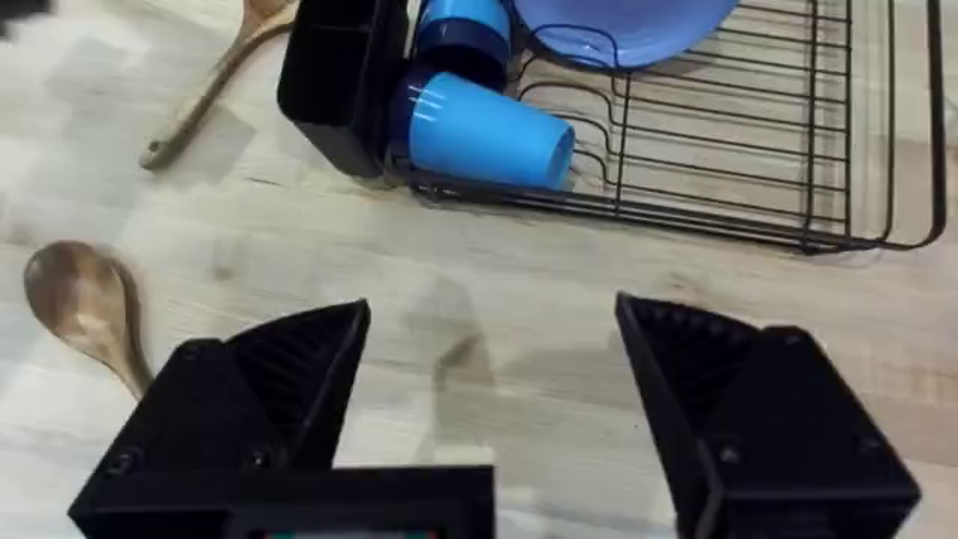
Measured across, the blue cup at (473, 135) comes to 6.2 cm.
